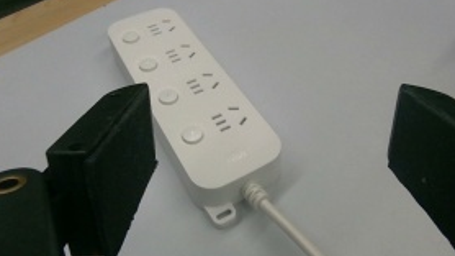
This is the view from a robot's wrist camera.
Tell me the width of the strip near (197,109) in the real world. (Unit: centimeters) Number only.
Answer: 6.6
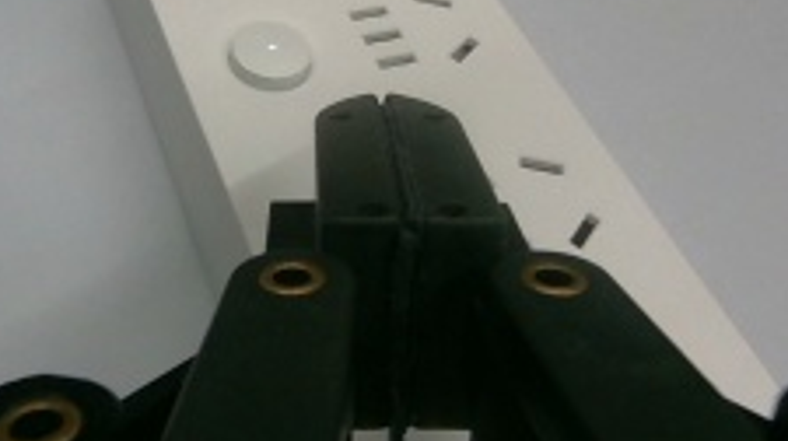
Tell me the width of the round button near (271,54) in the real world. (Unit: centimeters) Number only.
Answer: 1.4
